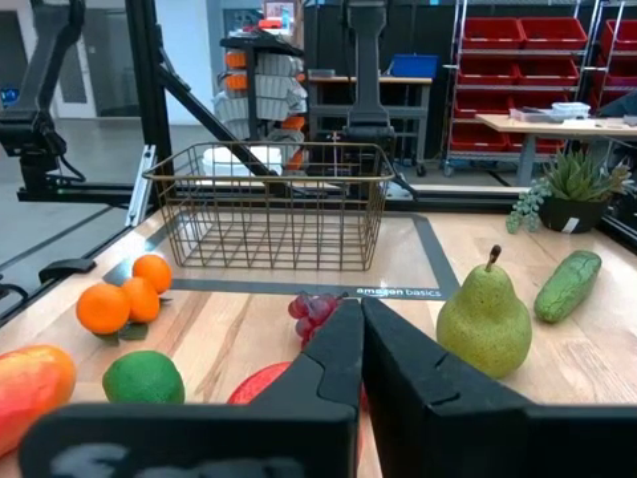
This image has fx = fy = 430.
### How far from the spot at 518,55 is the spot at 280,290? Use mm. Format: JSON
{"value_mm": 4308}

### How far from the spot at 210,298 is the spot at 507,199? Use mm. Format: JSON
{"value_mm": 552}

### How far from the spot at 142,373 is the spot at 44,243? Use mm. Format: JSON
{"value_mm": 2740}

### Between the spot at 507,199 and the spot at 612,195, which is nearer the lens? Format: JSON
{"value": "spot at 612,195"}

